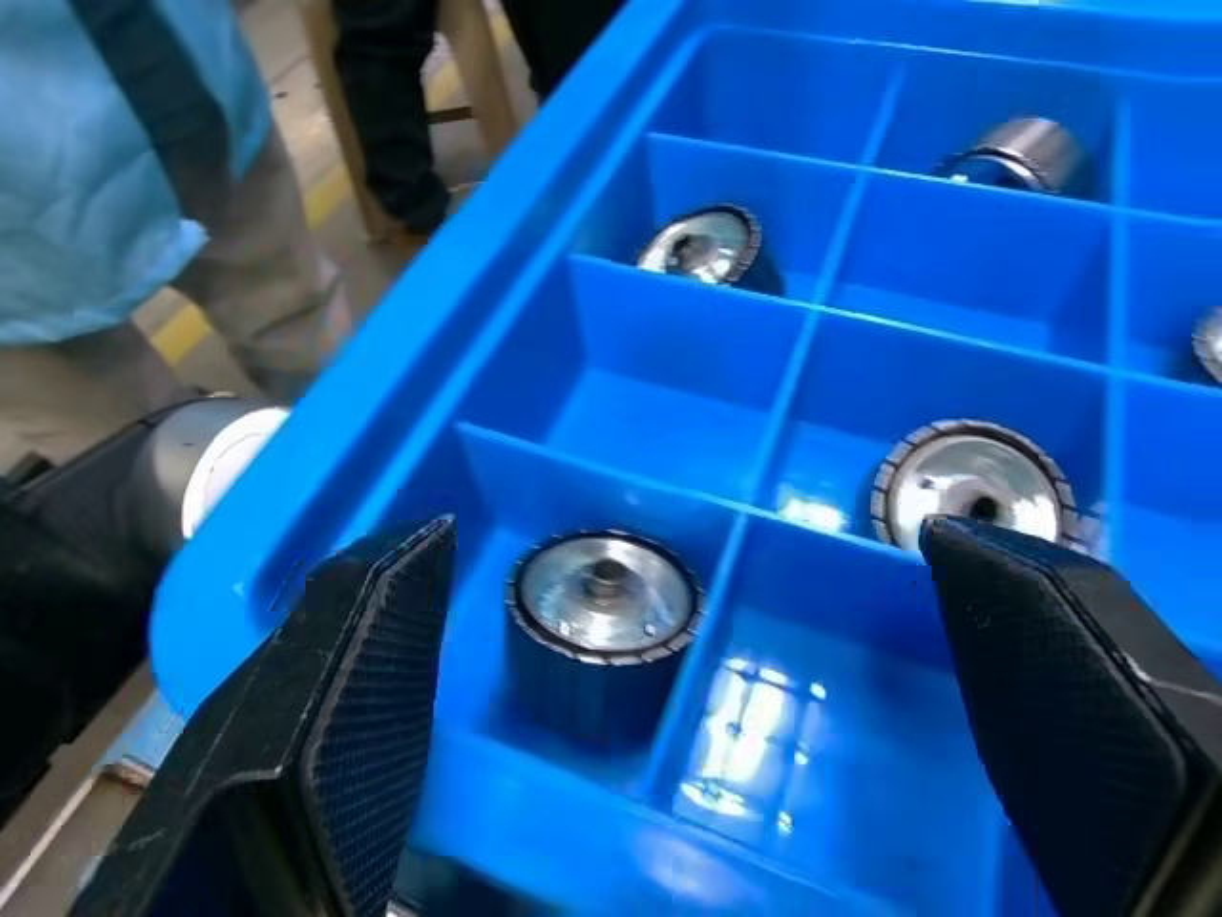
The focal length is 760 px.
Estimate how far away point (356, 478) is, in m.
0.124
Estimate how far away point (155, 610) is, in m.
0.104
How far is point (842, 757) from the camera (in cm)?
13.2
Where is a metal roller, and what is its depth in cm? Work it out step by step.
Pixel: (974, 469)
Endpoints: (874, 488), (1064, 478)
Apparent size = sqrt((1064 - 874)^2 + (488 - 478)^2) = 190 px
Physical size ≈ 3.3 cm
Distance from the camera = focal length * physical size / apparent size = 760 * 3.3 / 190 = 13.2 cm
